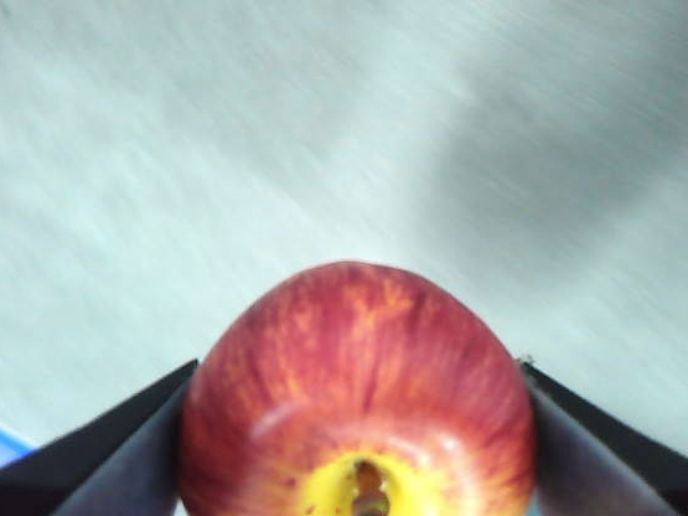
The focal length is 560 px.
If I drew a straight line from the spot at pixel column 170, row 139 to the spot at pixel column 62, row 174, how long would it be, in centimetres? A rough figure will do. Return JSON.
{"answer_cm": 5}
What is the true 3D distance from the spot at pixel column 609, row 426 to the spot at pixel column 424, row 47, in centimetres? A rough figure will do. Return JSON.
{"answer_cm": 17}
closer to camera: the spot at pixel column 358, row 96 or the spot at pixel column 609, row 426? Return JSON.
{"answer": "spot at pixel column 609, row 426"}
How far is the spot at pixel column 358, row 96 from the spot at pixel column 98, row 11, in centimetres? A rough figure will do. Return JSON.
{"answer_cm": 11}
